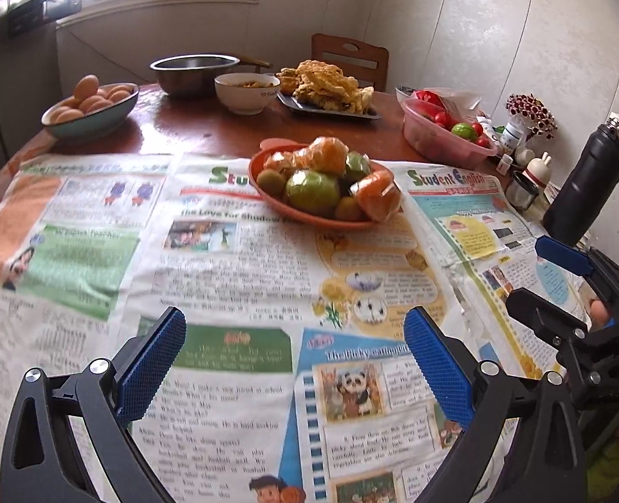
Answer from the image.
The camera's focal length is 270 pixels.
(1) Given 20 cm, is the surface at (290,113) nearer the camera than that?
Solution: No.
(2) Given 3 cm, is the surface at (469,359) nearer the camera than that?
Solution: No.
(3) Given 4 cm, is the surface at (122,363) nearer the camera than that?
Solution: No.
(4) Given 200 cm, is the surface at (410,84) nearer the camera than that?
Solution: Yes.
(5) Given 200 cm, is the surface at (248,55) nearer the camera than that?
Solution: Yes.
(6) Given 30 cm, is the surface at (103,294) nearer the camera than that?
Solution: Yes.
